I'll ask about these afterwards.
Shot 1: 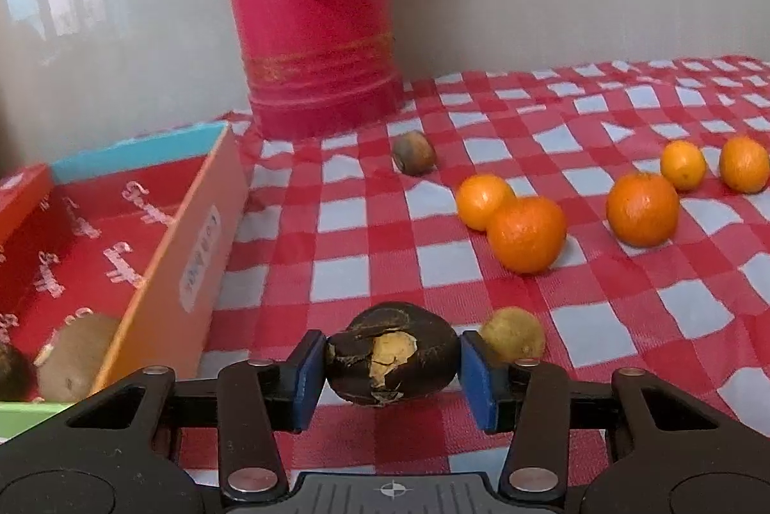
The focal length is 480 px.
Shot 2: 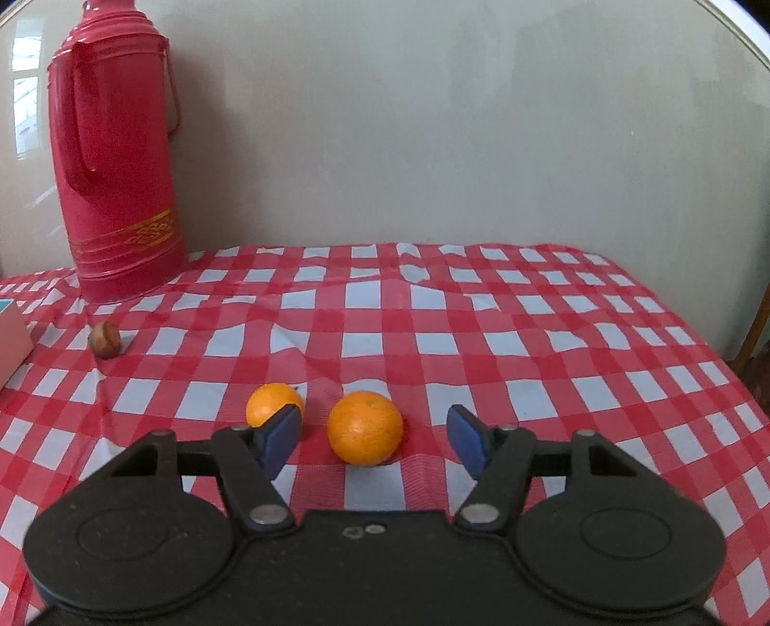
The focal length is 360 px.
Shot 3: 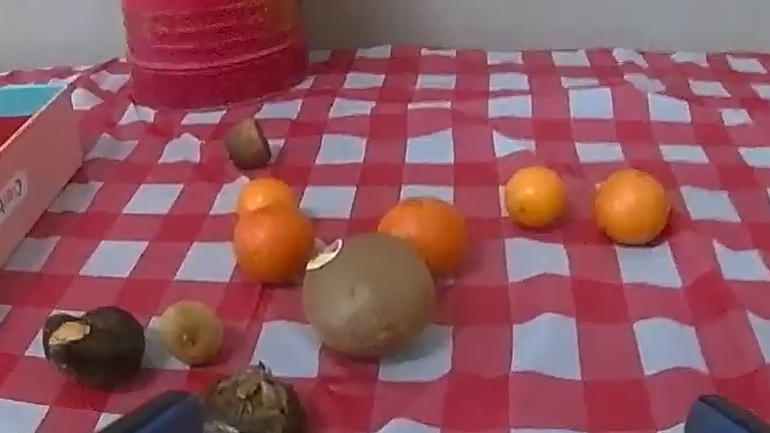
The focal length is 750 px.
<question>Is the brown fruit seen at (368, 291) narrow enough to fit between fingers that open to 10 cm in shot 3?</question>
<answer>Yes.</answer>
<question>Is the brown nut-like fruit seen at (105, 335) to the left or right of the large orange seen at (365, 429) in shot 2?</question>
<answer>Left.</answer>
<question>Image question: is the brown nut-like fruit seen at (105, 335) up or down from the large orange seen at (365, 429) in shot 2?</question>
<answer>Up.</answer>
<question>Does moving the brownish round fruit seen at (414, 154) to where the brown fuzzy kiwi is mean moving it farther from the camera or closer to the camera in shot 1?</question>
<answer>Closer.</answer>
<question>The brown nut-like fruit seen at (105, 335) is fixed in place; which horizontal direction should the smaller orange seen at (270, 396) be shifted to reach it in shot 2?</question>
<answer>Left.</answer>
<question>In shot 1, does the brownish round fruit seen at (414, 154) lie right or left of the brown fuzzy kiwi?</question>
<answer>Right.</answer>
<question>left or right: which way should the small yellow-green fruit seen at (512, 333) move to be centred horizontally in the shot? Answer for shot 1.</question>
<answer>Left.</answer>
